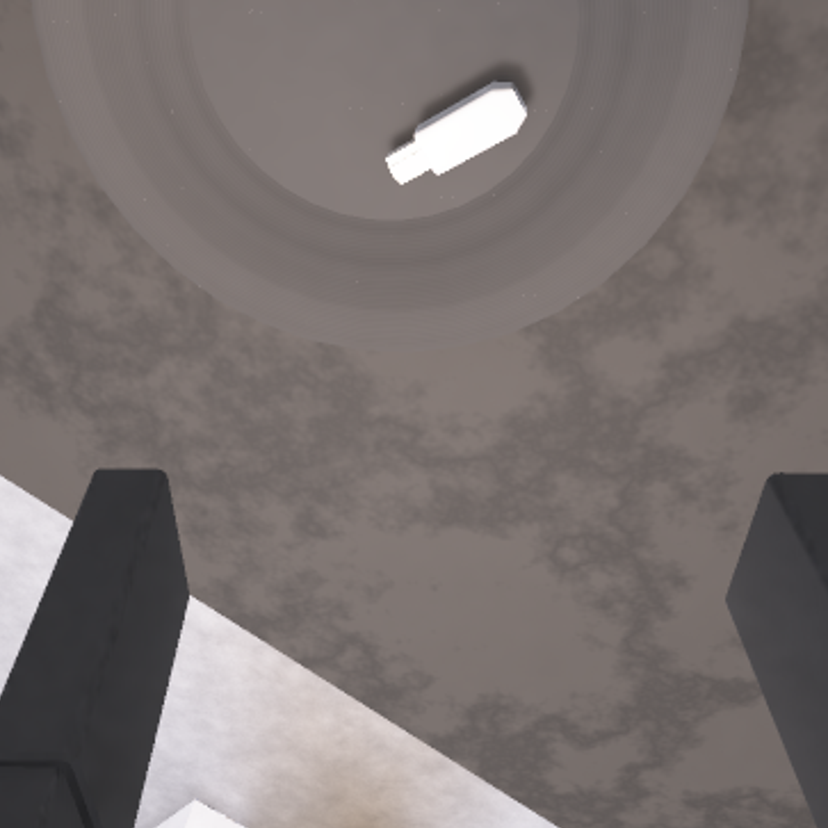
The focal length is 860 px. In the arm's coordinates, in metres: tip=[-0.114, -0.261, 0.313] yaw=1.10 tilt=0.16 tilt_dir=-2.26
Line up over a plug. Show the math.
Plug: pixel (459, 131)
Going straight down, the gripper lands at: (516, 67)
Offset right in the image ≈ -0.019 m
Offset up in the image ≈ -0.020 m
Image right, in the arm's axes = (cos(yaw), sin(yaw)) = (cos(1.10), sin(1.10)) = (0.454, 0.891)
Image up, in the arm's axes = (-sin(yaw), cos(yaw)) = (-0.891, 0.454)
Move = offset right × image right + offset up × image up = -0.019 × (0.454, 0.891) + (-0.020) × (-0.891, 0.454) = (0.009, -0.026) m
Target = tip + move = (-0.114, -0.261) + (0.009, -0.026) = (-0.105, -0.287) m
Distance to move = √(0.009² + (-0.026)²) = 0.028 m
Already lined up (within 0.02 m)? 0.028 ≥ 0.02, so no
